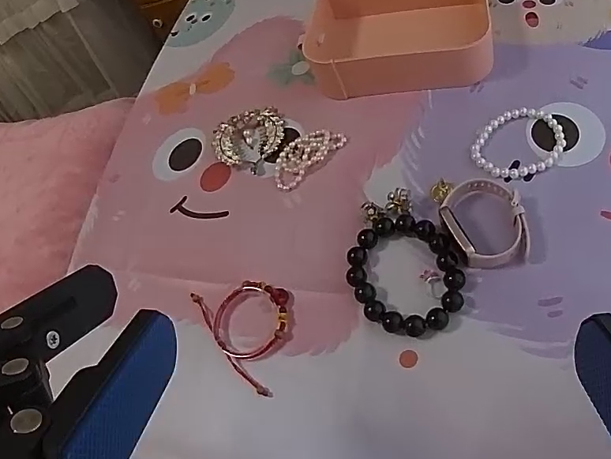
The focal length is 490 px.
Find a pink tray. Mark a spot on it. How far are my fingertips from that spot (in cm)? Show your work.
Where the fingertips would meet: at (378, 317), depth ≈ 12.9 cm
Pink tray: at (395, 35), depth ≈ 49.7 cm
Forward = object depth − fingertip depth = 49.7 − 12.9 = 36.8 cm
Right of the fingertips ≈ 2.0 cm
Down from the fingertips ≈ -19.4 cm
Distance = √(forward² + right² + down²) = √(36.8² + 2.0² + (-19.4)²) = 41.6 cm
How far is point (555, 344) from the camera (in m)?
0.292
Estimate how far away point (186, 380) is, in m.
0.341
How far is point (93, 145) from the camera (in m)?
0.757
